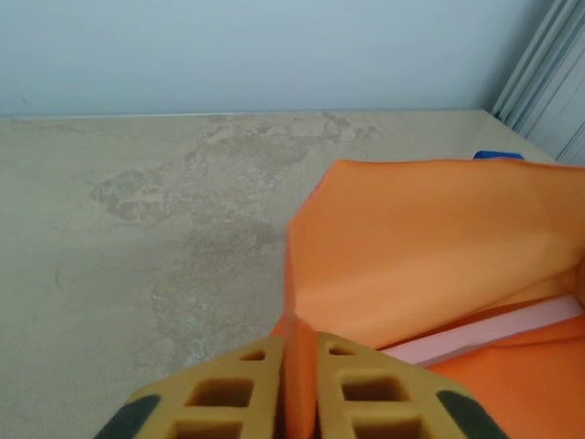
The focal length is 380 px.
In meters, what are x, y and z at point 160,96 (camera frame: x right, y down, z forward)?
(-0.189, -0.176, 0.531)

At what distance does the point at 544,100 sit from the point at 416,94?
227 millimetres

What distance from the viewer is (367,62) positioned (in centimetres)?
61.5

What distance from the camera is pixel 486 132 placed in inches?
24.53

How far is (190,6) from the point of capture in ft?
1.525

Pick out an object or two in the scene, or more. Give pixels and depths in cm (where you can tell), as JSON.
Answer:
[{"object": "box", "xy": [503, 329]}, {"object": "mottled beige table", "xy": [133, 225], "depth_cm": 33.1}, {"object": "paper", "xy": [442, 245]}]

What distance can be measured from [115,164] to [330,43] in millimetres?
368

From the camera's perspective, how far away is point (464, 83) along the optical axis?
2.395ft

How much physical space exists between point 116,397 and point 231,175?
0.243 m

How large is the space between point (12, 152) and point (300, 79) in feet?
1.314

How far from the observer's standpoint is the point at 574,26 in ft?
1.993

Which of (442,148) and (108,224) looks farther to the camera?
(442,148)

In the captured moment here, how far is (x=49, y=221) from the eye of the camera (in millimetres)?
317

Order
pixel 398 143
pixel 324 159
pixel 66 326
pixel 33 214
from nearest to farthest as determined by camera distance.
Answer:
pixel 66 326 < pixel 33 214 < pixel 324 159 < pixel 398 143

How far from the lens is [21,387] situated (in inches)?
8.74

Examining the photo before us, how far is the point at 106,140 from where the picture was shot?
1.369 feet

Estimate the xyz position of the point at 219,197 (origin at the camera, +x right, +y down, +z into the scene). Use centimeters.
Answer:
(-7.3, -2.2, 37.9)

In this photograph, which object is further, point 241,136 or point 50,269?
point 241,136
